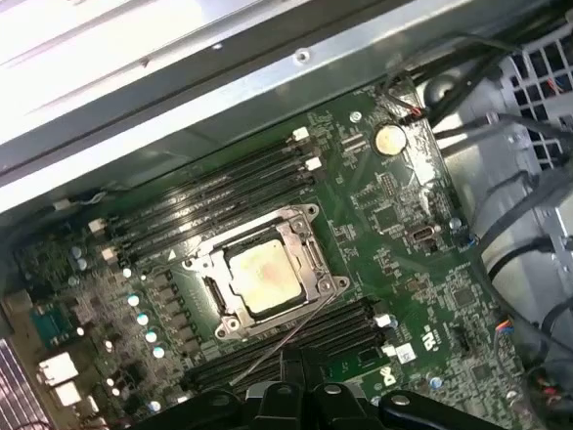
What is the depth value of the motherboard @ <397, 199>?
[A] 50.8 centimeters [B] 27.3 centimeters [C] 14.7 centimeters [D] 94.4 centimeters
B
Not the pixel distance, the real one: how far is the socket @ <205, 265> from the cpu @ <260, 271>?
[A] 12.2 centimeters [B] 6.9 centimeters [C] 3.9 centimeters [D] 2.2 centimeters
C
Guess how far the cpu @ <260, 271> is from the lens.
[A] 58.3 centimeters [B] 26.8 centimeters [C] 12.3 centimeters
B
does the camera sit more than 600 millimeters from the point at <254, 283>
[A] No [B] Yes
A
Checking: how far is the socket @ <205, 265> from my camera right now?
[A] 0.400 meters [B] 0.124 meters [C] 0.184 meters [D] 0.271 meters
D
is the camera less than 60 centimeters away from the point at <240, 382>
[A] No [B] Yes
B
